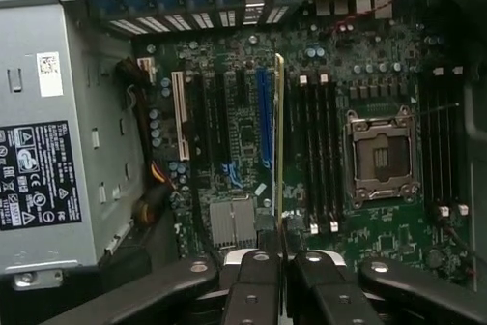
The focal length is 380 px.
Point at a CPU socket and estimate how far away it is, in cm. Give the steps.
Location: (380, 145)
Opposite edges: (377, 118), (383, 198)
Apparent size = √((383 - 377)² + (198 - 118)²) = 80 px
Real size ≈ 8.4 cm
Depth = focal length × real size / apparent size = 380 × 8.4 / 80 = 39.9 cm
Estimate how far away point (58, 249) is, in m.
0.238
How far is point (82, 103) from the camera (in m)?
0.243
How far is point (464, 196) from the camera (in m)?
0.401
